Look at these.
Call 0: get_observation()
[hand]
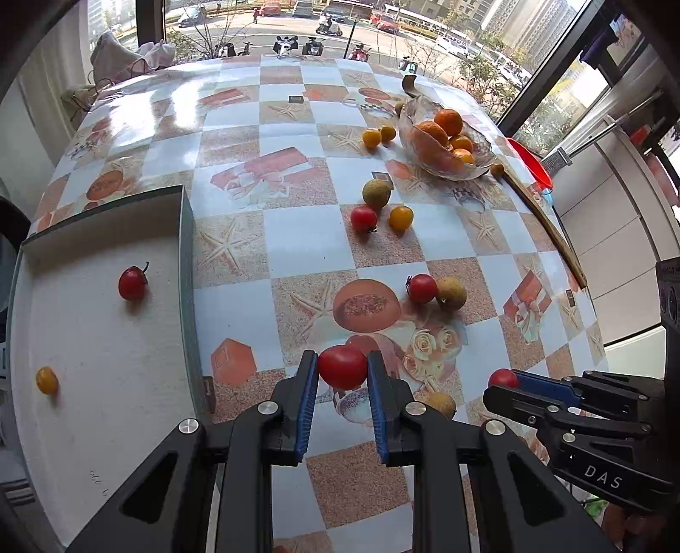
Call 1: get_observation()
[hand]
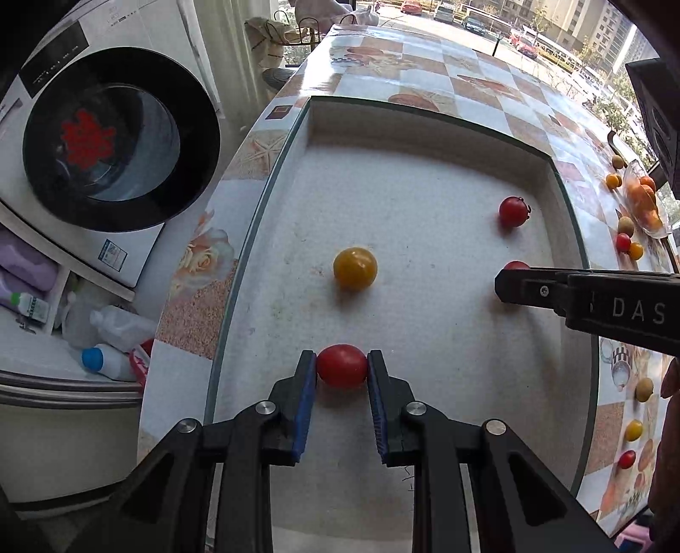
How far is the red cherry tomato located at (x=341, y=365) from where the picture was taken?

11.4 centimeters

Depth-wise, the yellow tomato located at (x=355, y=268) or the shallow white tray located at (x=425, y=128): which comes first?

the yellow tomato

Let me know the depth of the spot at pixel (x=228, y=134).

96.8 centimeters

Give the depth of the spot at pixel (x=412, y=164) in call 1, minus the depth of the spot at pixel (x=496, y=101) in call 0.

-130.9 centimeters

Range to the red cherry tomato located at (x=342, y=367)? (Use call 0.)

11.3 centimeters

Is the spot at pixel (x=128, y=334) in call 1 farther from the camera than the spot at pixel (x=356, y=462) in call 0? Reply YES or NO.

YES

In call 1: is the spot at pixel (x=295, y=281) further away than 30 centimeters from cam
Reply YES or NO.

NO

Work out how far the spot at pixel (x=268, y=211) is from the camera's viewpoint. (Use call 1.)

13.2 centimeters

